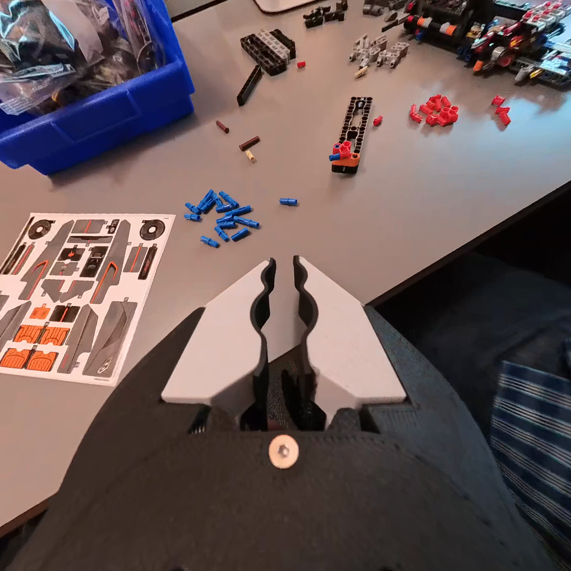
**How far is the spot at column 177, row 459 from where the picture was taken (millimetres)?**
48 mm.

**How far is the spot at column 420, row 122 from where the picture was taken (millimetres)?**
237 mm.

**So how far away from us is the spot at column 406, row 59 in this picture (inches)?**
11.2 in.

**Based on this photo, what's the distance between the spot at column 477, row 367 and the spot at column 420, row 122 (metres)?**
0.241 m.

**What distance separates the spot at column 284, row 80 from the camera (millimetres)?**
297 mm.

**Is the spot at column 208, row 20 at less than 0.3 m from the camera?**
No.

